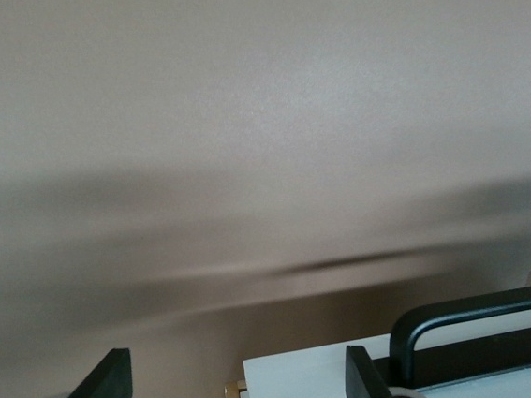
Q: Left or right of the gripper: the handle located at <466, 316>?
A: For the handle located at <466, 316>, it's right.
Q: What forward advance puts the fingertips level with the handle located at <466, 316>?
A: The handle located at <466, 316>: 1.4 inches.
